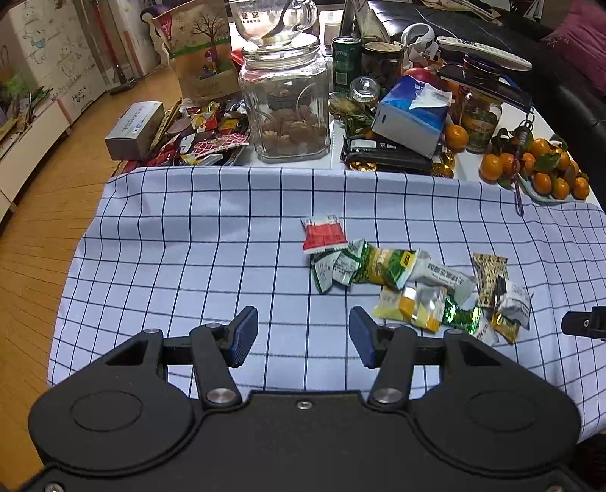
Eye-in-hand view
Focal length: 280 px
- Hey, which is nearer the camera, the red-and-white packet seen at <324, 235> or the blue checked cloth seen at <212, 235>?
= red-and-white packet
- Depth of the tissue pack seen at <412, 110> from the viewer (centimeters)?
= 34
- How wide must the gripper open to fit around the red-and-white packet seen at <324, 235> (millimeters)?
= 43
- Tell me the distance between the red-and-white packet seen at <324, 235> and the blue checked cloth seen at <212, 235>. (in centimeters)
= 15
